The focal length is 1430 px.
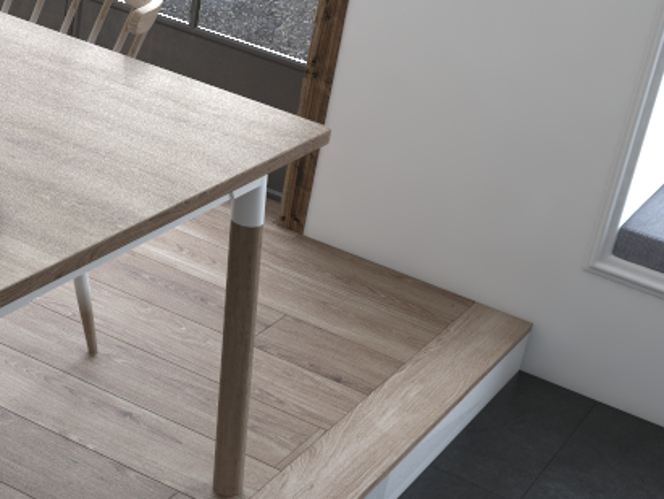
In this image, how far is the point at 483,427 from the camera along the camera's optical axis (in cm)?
342

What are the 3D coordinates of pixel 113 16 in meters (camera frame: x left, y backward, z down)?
(0.64, -4.16, -0.68)

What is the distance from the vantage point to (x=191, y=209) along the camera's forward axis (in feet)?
6.87

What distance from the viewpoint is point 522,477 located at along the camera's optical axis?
3.25m

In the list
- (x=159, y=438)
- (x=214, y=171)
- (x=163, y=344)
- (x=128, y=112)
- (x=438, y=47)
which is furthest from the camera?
(x=438, y=47)

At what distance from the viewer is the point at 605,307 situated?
3.57 meters

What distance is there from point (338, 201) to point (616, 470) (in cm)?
104

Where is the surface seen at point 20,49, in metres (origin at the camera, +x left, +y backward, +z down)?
(0.56, -2.55, -0.36)

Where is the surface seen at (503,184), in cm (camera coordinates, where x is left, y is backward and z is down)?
(-43, -360, -16)

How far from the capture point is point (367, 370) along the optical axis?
3.28 m

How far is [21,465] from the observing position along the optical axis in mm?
2689

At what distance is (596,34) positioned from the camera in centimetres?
338

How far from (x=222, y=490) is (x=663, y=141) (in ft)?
5.15

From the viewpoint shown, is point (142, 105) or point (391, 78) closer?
point (142, 105)

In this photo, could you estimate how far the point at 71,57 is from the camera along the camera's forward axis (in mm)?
2558

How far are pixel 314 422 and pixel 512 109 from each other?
3.26 ft

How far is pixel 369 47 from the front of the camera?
12.0ft

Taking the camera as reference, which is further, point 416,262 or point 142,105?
point 416,262

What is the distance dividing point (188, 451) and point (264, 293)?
0.77 metres

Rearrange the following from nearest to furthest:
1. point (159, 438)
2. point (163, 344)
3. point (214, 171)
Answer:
1. point (214, 171)
2. point (159, 438)
3. point (163, 344)

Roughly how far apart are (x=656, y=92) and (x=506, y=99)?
0.37 meters

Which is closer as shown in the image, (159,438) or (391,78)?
(159,438)

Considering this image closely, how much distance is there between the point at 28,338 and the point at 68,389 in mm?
223
